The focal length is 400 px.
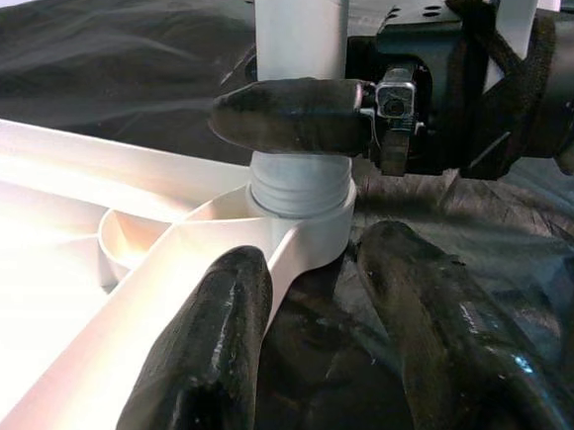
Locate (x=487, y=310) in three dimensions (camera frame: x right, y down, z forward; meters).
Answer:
(0.031, 0.015, 0.063)

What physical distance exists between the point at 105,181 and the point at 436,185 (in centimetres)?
18.3

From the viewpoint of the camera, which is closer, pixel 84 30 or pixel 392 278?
pixel 392 278

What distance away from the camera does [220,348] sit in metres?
0.061

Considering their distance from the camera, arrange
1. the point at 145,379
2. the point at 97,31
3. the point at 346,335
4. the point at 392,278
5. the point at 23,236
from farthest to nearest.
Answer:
the point at 97,31 > the point at 23,236 > the point at 346,335 > the point at 392,278 > the point at 145,379

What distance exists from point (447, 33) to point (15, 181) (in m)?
0.207

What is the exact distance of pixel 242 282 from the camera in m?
0.077

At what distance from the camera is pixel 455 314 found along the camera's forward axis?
0.063 metres

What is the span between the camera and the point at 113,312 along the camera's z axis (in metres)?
0.128

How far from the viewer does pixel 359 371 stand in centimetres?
13.7

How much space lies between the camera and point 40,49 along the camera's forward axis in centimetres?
41.5

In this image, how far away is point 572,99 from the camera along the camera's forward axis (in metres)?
0.118

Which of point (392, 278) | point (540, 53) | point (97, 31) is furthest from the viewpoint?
point (97, 31)

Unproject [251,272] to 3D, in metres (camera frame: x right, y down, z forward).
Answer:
(-0.007, 0.012, 0.083)

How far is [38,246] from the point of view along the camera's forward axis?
169 mm

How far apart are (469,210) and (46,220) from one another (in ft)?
0.702

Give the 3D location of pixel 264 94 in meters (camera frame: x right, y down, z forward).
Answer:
(-0.007, -0.041, 0.133)

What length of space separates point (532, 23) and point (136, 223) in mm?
161

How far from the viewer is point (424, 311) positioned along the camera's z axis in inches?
2.68

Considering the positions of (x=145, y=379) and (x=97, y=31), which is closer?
(x=145, y=379)

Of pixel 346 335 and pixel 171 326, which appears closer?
pixel 171 326

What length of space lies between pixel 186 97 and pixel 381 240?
9.85 inches

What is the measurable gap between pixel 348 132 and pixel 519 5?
0.057m
